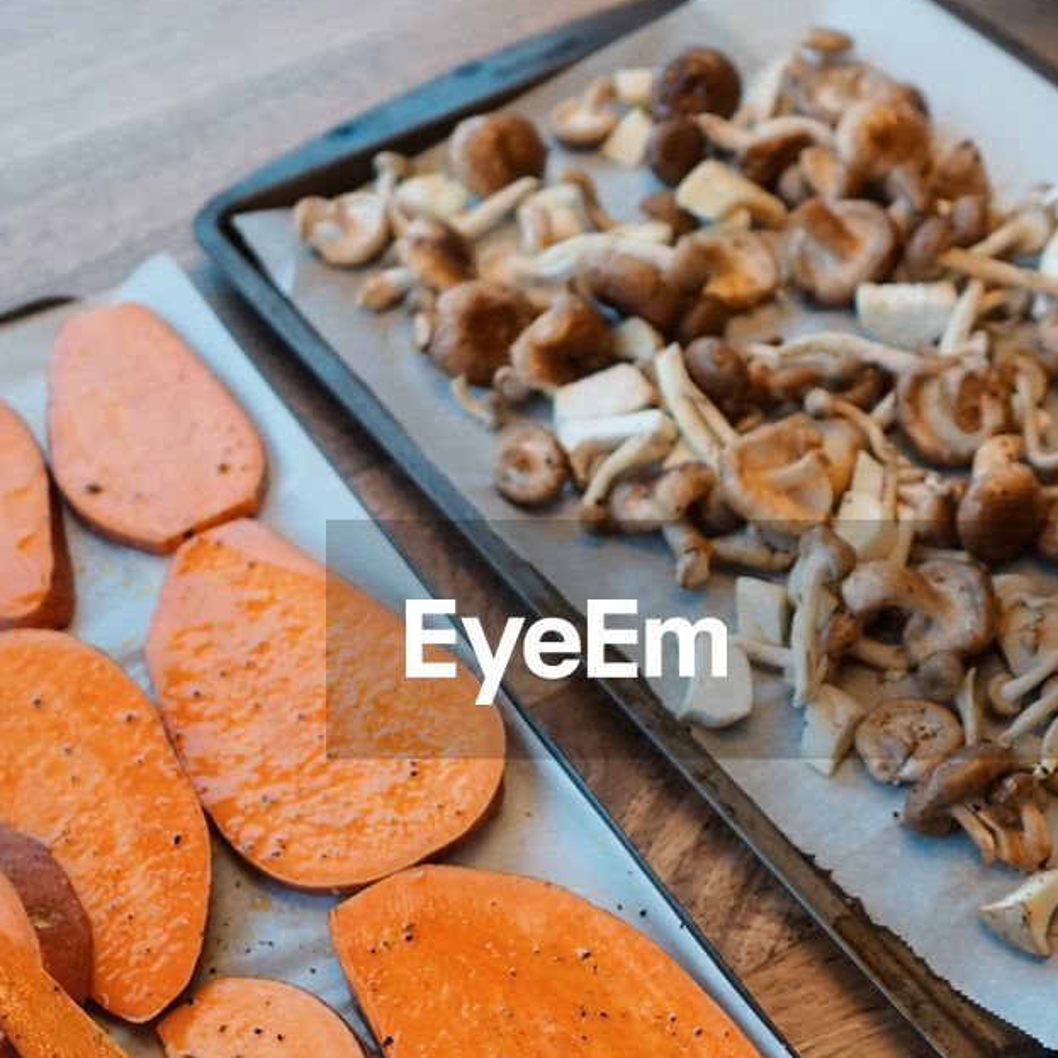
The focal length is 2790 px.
### Quick one: depth of the pile of mushrooms?
1. 1145 mm
2. 720 mm
2.

### Quick one: depth of the mushroom cap located at (790, 472)?
1. 708 mm
2. 389 mm
1.

### Quick one: depth of pixel (2, 496)?
1. 718 mm
2. 1050 mm
1.

### Quick one: depth of pixel (28, 703)?
1. 318 mm
2. 676 mm
3. 150 mm
4. 1434 mm
2.

